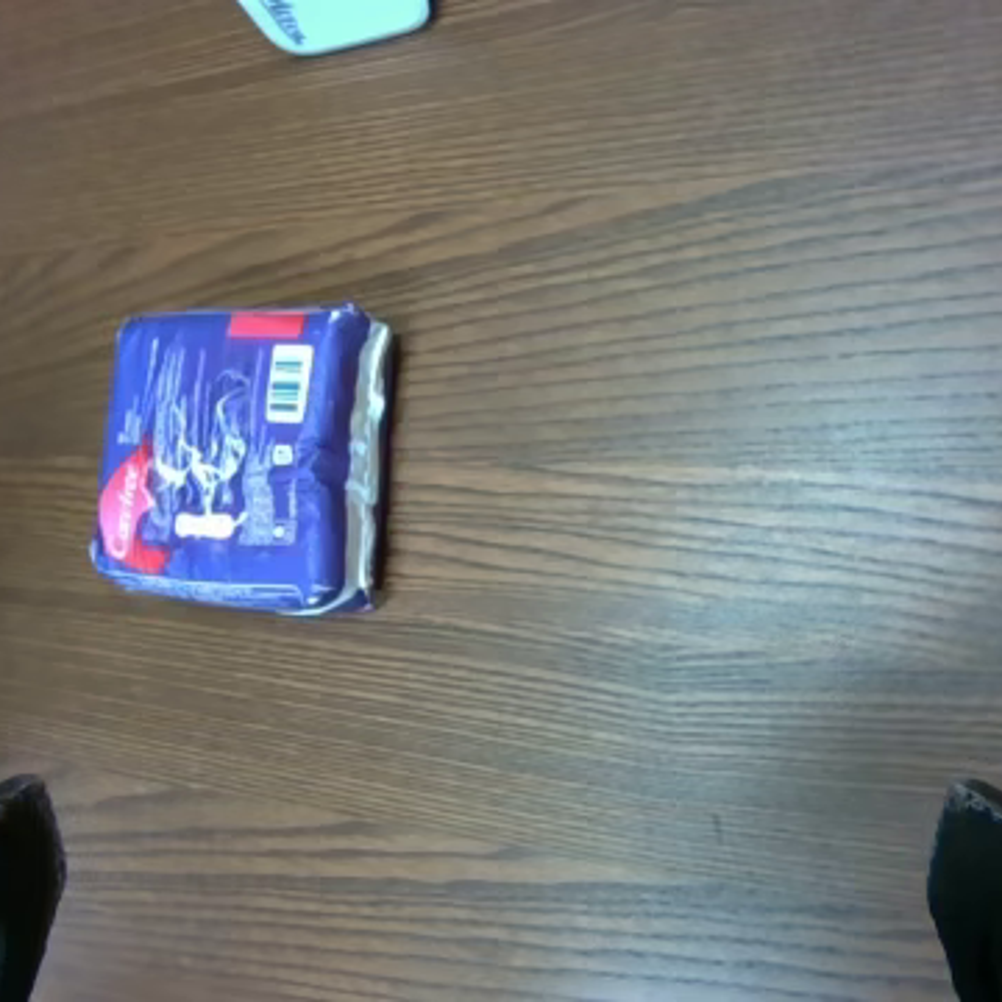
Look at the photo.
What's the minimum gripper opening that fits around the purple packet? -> 12.9 centimetres.
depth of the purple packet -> 38.3 centimetres.
